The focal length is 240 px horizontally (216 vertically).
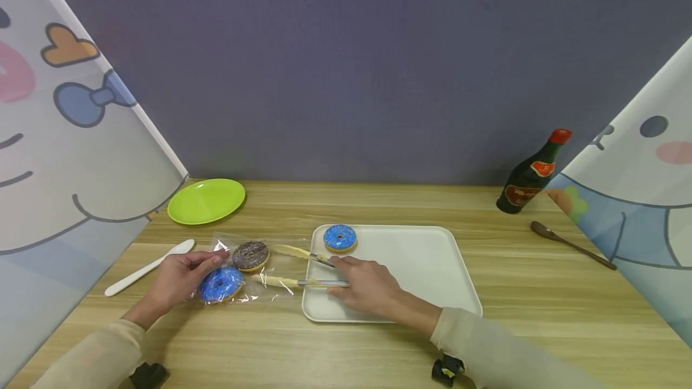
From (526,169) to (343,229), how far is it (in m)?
0.420

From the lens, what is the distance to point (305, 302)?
1.382 ft

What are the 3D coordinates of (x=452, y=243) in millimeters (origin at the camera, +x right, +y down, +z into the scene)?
(221, 115, 518)

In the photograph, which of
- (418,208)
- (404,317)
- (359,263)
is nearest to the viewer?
(404,317)

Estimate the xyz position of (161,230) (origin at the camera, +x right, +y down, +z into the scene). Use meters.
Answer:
(-0.417, 0.089, 0.542)

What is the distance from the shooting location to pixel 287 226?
559 mm

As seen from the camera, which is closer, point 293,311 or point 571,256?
point 293,311

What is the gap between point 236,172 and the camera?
2.170 feet

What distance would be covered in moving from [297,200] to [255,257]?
0.200 meters

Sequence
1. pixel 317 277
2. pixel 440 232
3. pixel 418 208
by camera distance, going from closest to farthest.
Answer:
pixel 317 277 → pixel 440 232 → pixel 418 208

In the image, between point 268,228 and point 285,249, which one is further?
point 268,228

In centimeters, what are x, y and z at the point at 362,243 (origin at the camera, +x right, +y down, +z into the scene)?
(3.1, 11.7, 52.4)

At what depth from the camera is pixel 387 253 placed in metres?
0.501

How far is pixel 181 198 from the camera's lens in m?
0.584

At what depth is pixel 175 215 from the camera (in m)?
0.557

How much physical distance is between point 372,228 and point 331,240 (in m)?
0.109

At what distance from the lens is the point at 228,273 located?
0.437 meters

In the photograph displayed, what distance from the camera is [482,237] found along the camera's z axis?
53.5 cm

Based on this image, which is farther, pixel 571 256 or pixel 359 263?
pixel 571 256

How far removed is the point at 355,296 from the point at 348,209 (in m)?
0.271

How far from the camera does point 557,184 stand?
0.646 m

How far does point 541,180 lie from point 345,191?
17.37 inches

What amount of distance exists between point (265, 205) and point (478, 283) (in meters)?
0.500
